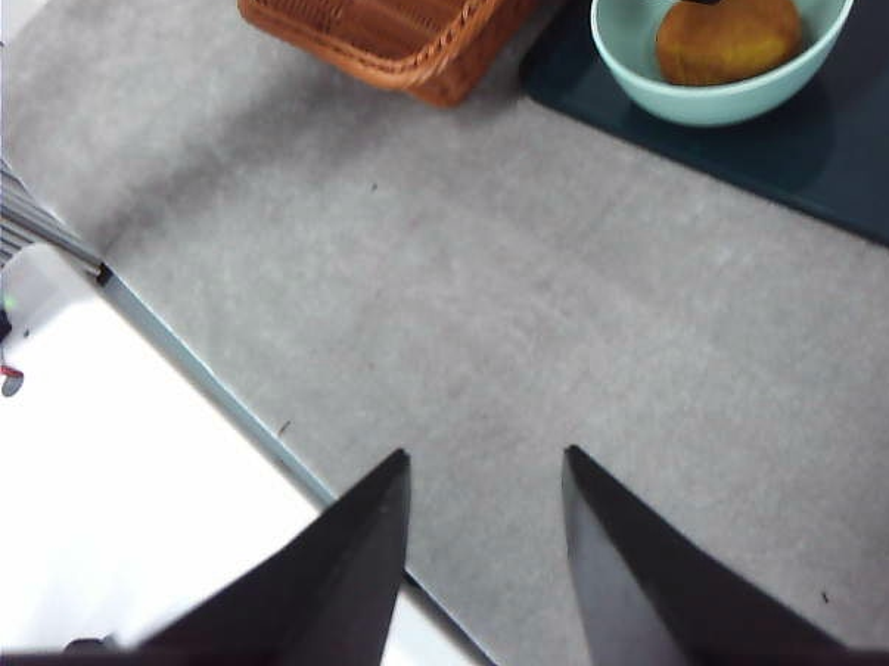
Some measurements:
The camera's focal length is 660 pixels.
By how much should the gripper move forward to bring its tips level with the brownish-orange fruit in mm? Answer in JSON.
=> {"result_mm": 243}
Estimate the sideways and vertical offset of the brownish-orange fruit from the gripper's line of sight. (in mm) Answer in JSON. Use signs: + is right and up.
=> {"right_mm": 118, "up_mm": 77}
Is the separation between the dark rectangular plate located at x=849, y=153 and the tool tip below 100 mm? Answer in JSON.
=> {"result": false}
